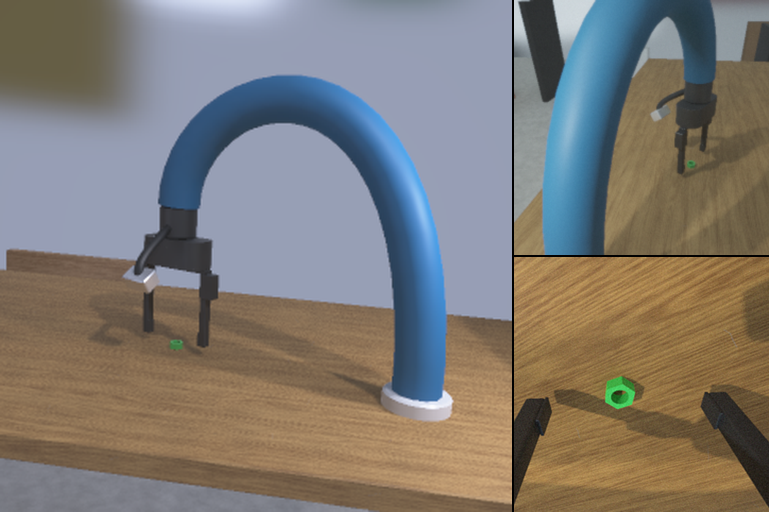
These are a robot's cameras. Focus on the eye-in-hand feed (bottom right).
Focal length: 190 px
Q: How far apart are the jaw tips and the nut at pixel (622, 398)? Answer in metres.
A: The nut at pixel (622, 398) is 0.012 m away.
